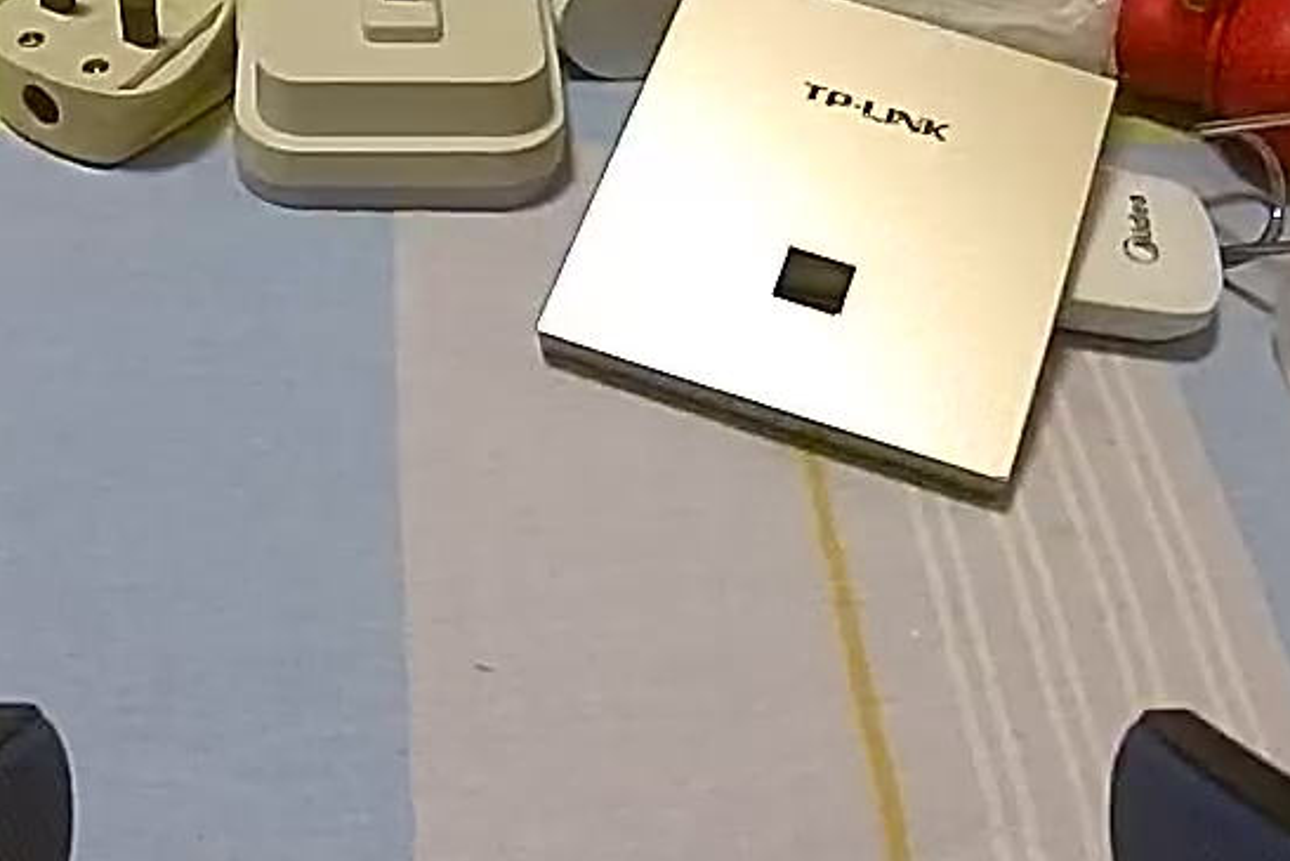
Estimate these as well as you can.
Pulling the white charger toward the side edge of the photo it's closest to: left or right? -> left
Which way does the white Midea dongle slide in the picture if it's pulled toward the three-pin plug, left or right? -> left
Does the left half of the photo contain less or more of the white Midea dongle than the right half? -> less
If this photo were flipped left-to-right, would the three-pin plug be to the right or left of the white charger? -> right
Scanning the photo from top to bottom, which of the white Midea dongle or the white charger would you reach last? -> the white Midea dongle
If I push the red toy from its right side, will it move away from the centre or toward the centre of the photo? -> toward the centre
